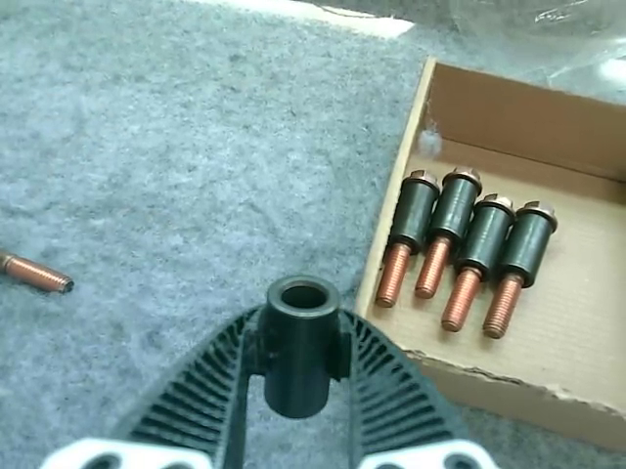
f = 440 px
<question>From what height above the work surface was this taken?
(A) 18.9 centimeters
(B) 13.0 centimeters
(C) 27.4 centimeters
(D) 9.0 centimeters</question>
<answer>A</answer>
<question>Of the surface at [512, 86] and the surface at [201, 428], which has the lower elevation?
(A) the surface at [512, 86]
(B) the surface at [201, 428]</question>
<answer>A</answer>
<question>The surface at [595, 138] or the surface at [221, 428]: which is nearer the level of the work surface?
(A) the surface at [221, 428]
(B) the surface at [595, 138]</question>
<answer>B</answer>
